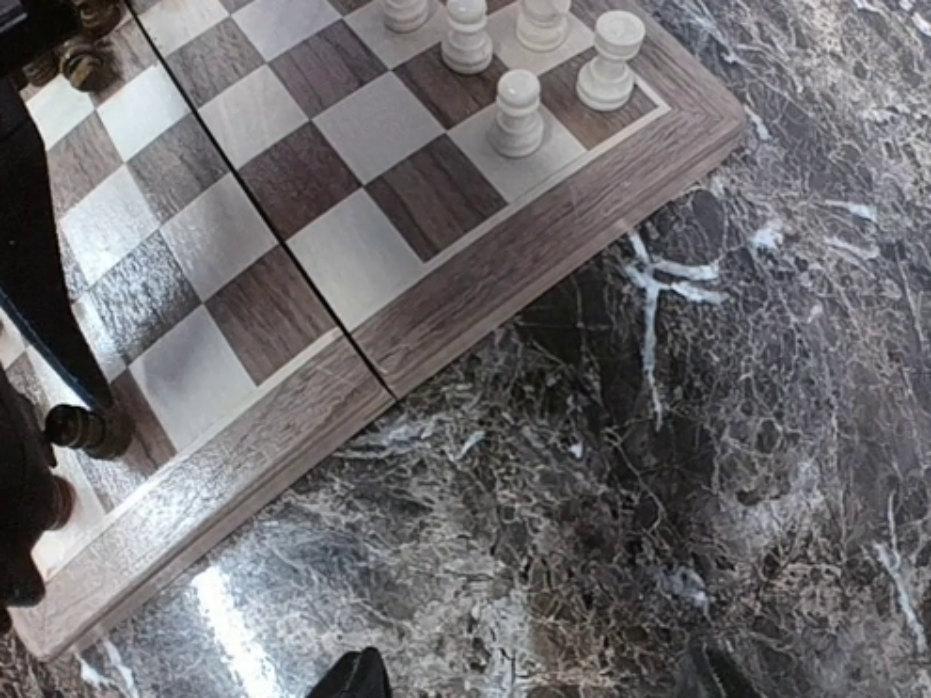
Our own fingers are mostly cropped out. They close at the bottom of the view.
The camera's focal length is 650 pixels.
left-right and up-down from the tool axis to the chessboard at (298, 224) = 2.6 in left and 1.8 in up
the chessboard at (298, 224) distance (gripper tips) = 5.4 in
